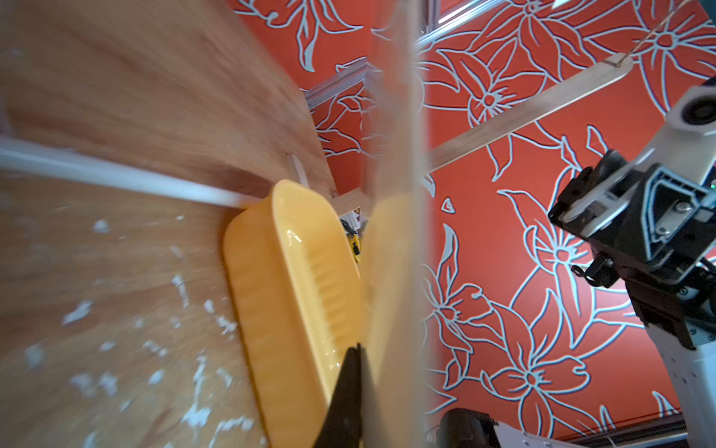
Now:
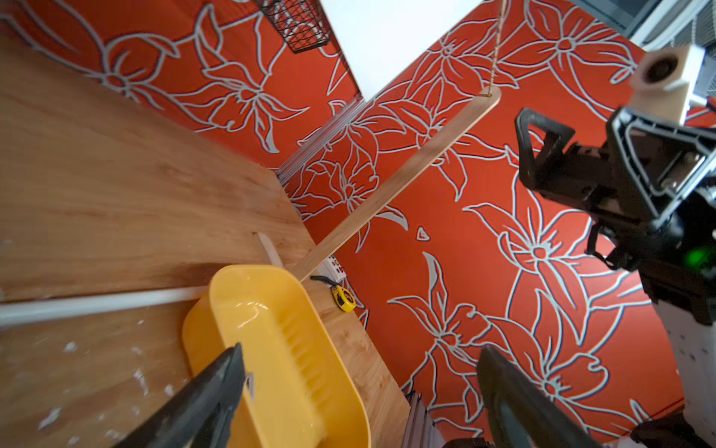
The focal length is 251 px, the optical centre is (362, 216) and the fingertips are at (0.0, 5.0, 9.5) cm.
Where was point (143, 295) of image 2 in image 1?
[184, 186]
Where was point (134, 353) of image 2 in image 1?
[173, 254]
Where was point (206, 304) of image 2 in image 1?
[264, 217]
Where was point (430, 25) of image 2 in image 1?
out of view
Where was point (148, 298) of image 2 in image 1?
[189, 191]
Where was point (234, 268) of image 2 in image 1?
[292, 185]
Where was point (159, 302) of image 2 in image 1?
[201, 200]
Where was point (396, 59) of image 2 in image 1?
out of view
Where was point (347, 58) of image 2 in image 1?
out of view
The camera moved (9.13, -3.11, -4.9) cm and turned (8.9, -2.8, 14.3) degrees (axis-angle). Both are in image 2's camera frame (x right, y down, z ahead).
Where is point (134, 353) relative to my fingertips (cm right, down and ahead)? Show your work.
Same point in image 1: (173, 254)
Lens distortion: small
Without the rotation = (173, 254) rotated by (-8.9, 2.8, -14.3) degrees = (203, 338)
Shift in x = 203 − 134 = 69 px
Pixels from centre = 203 − 362 = -159 px
Depth = (focal length × move right − pixels from centre × move ahead) / shift = (251 × 9.13 − (-159) × (-4.9)) / 69 = (2291.63 − 779.1) / 69 = 1512.53 / 69 = 21.9 cm
Right of the camera ≈ -19.9 cm
Down from the camera ≈ 11.2 cm
From the fingertips = (right, down, depth) − fingertips = (-19.9, 11.2, 21.9) − (0.0, 5.0, 9.5) = (-19.9, 6.2, 12.4) cm
Between the fingers? no
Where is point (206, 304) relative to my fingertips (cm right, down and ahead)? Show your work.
Same point in image 1: (264, 217)
Lens distortion: small
Without the rotation = (264, 217) rotated by (-8.9, 2.8, -14.3) degrees = (284, 278)
Shift in x = 284 − 206 = 78 px
Pixels from centre = 284 − 362 = -78 px
Depth = (focal length × move right − pixels from centre × move ahead) / shift = (251 × 9.13 − (-78) × (-4.9)) / 78 = (2291.63 − 382.2) / 78 = 1909.43 / 78 = 24.5 cm
Right of the camera ≈ -15.3 cm
Down from the camera ≈ 8.0 cm
From the fingertips = (right, down, depth) − fingertips = (-15.3, 8.0, 24.5) − (0.0, 5.0, 9.5) = (-15.3, 3.0, 15.0) cm
Between the fingers? no
